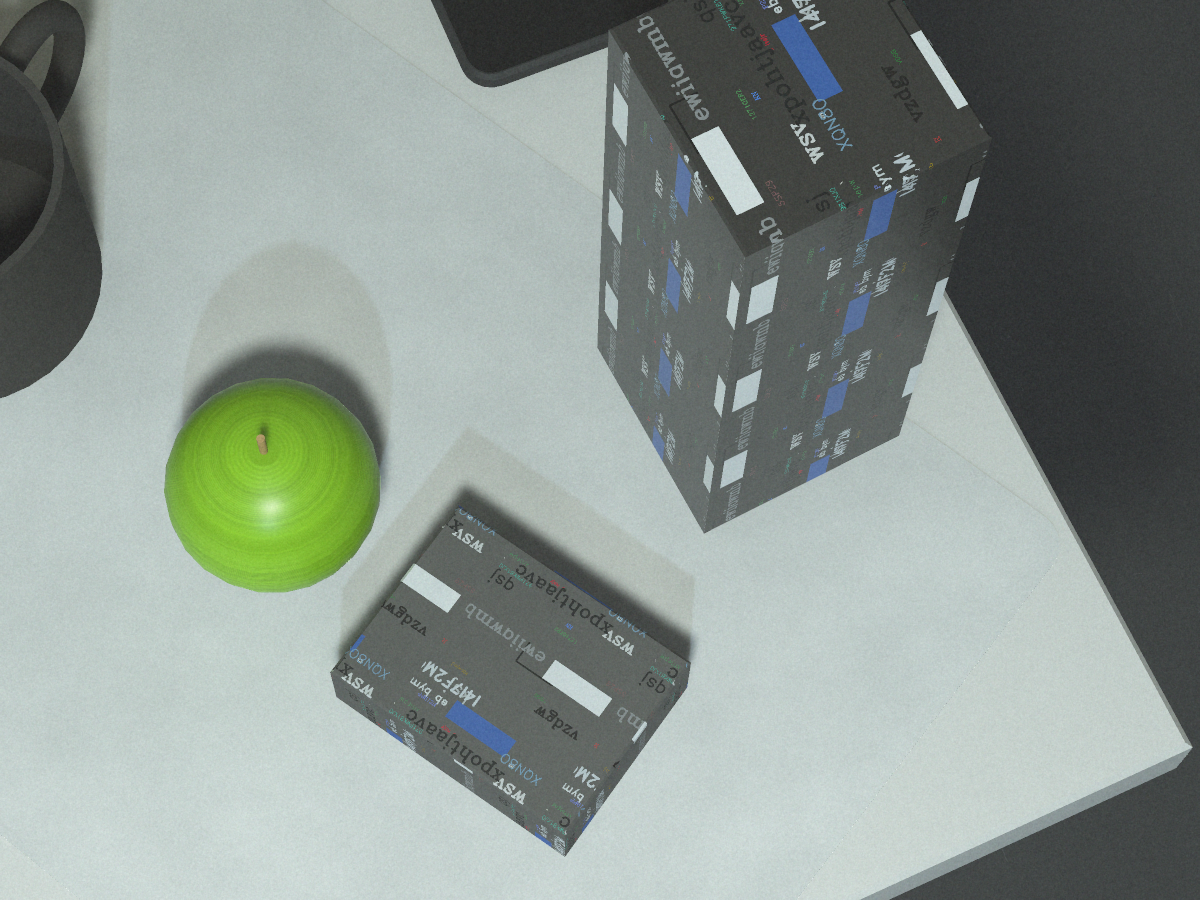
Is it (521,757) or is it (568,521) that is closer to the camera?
(521,757)

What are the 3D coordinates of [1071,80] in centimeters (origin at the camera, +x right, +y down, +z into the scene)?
(28.5, -22.3, 176.0)

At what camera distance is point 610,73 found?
0.750m

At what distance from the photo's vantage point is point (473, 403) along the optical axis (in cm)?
91.9

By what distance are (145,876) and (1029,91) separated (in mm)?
1033

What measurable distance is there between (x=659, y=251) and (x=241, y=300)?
0.633 ft

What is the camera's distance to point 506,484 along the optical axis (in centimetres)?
91.0

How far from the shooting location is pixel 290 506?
2.781ft

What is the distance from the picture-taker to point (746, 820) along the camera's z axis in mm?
874

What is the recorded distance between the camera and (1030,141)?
1.745 meters

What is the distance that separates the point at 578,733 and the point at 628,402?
120mm

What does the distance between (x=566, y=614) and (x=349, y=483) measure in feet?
0.247

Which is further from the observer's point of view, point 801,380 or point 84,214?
point 84,214

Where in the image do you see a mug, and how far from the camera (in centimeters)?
[65, 232], 87.3 centimeters

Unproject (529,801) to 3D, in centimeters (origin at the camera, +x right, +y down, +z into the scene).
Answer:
(-2.0, 10.2, 84.5)

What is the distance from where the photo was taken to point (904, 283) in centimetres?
78.8

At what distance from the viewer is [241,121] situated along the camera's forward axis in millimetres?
953
